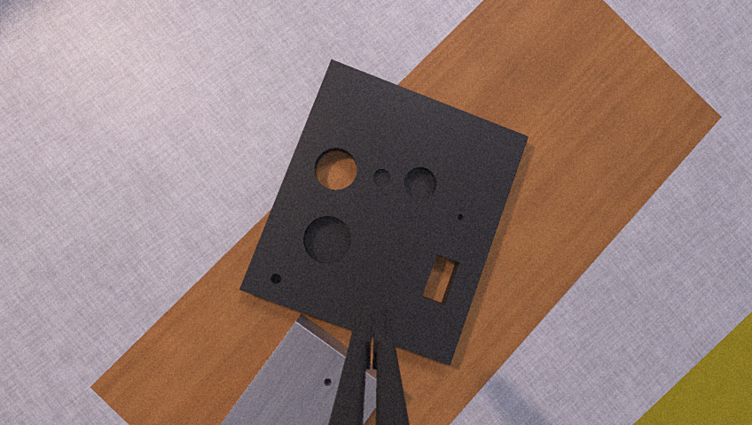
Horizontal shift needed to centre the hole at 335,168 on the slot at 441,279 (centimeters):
13cm
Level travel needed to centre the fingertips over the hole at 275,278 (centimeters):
8cm
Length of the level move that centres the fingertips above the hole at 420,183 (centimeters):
10cm
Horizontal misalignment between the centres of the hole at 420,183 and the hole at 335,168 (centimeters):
7cm
